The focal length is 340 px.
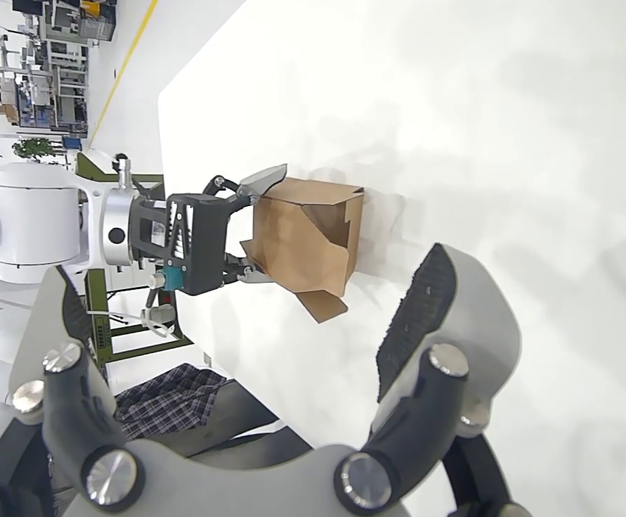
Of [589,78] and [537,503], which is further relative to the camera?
[537,503]

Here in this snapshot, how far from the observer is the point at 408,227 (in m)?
0.300

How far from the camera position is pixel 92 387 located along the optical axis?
0.226 feet

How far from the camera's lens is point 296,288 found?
31.0cm

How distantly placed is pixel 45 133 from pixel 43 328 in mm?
5901

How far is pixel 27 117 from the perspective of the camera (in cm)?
401.5

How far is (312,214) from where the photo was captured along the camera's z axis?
0.287 meters

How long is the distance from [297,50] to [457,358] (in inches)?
15.09

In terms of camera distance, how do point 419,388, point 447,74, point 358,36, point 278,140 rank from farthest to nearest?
point 278,140
point 358,36
point 447,74
point 419,388

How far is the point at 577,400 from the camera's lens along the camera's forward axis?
22.6cm

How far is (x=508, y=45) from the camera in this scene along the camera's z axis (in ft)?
0.722

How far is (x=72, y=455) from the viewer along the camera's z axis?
56 mm

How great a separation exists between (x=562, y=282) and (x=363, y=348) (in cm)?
19.1

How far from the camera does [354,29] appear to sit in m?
0.303

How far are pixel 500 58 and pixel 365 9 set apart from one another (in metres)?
0.133

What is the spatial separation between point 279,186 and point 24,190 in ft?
0.737

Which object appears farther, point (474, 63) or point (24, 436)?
point (474, 63)

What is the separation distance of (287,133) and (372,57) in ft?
0.454

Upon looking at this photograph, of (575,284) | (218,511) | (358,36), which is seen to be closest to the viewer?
(218,511)

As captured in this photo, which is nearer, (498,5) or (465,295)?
(465,295)

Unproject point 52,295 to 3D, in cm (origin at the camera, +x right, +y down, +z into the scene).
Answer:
(-7.8, 1.1, 8.8)

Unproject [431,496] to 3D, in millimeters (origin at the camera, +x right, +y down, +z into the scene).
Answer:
(107, 217, 323)

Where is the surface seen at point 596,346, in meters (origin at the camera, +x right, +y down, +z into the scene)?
(0.164, 0.051, 0.215)
